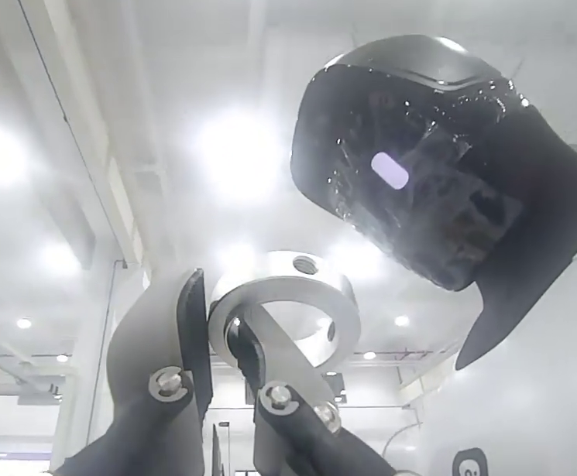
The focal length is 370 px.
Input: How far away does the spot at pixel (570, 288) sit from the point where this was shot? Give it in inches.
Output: 8.8 in
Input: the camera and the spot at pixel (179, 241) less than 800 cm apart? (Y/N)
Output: Y
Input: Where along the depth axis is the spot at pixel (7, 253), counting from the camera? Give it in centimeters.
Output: 442.6 cm
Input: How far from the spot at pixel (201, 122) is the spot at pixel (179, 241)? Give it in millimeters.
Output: 1986 mm
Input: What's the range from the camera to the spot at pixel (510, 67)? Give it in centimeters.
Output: 446.9 cm
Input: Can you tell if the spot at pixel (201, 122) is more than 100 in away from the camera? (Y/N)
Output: Y
